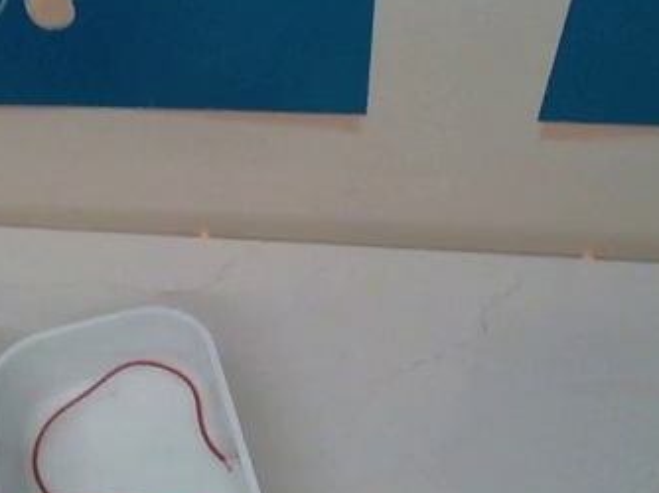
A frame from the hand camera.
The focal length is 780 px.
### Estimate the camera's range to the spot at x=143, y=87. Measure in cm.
About 58.5 cm from the camera.

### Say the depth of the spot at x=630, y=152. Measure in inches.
24.0 in from the camera.

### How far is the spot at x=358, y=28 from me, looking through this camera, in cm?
The spot at x=358, y=28 sits about 54.3 cm away.

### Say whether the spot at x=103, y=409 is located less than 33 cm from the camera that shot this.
Nope

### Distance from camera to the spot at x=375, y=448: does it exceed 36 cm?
Yep

